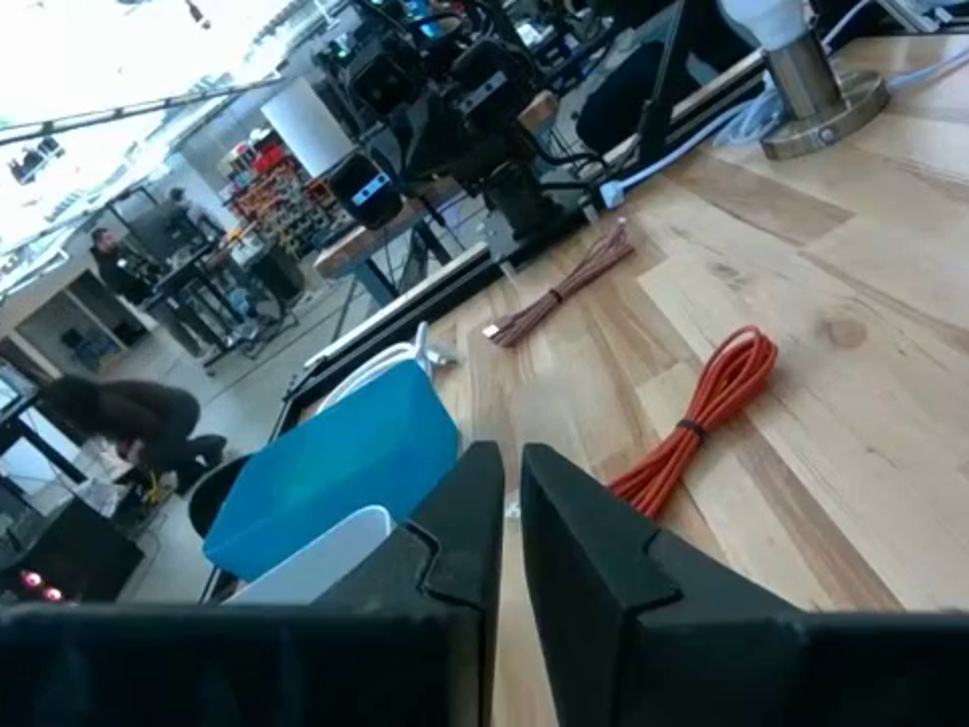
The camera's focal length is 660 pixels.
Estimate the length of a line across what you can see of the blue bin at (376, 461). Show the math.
Physical size ≈ 20.0 cm
Edges: (211, 559), (448, 412)
Size in the image = √((448 − 211)² + (559 − 412)²) = 279 px
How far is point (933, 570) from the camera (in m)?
0.230
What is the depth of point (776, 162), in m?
0.554
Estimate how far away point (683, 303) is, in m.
0.472
